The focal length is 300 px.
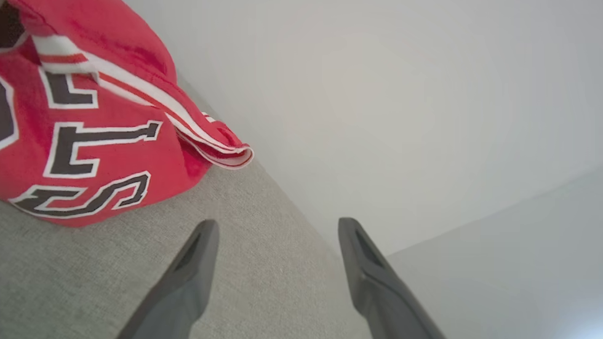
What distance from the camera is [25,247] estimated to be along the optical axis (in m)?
0.133

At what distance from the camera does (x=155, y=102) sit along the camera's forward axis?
0.180m

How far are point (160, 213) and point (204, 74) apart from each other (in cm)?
37.7

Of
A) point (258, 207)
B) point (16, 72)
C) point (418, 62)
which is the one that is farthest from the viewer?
point (418, 62)

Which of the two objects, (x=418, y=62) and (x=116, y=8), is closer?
(x=116, y=8)

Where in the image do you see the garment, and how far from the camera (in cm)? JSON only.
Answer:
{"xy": [31, 87], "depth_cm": 12.6}

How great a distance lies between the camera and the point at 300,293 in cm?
31.1

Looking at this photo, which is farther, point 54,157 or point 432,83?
point 432,83

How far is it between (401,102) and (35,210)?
21.27 inches

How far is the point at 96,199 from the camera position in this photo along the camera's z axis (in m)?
0.151

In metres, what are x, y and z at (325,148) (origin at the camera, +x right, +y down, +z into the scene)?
(0.045, -0.041, 0.608)

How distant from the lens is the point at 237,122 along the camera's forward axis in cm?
57.3

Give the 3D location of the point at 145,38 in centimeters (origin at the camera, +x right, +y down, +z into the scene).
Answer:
(-9.0, -7.6, 16.8)

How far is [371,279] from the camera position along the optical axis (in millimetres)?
79

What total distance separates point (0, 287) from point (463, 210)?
0.765m

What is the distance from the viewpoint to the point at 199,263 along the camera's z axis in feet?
0.255

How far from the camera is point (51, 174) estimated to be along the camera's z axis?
0.430 feet

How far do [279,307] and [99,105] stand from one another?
0.218m
